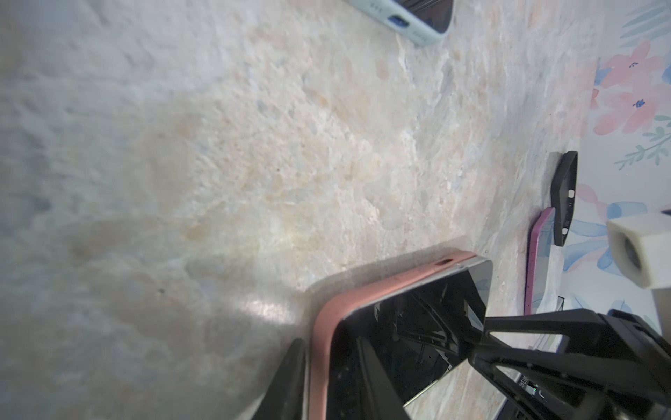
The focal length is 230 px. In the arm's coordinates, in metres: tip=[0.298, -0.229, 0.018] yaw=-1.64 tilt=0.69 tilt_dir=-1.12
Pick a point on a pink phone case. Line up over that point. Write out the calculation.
Pink phone case: pixel (350, 301)
Where the gripper would land: (327, 351)
Gap right in the picture ≈ 0.013 m
Gap up in the picture ≈ 0.015 m
Picture right, in the arm's axes = (cos(yaw), sin(yaw)) = (cos(-1.64), sin(-1.64)) = (-0.069, -0.998)
Picture up, in the arm's axes = (-sin(yaw), cos(yaw)) = (0.998, -0.069)
Move = gap right × picture right + gap up × picture up = 0.013 × (-0.069, -0.998) + 0.015 × (0.998, -0.069) = (0.014, -0.014) m
Goal = tip + move = (0.298, -0.229) + (0.014, -0.014) = (0.312, -0.243) m
Length of the move = √(0.014² + (-0.014)²) = 0.01980 m
Lined up to begin with (within 0.02 m)? 0.01980 < 0.02, so yes
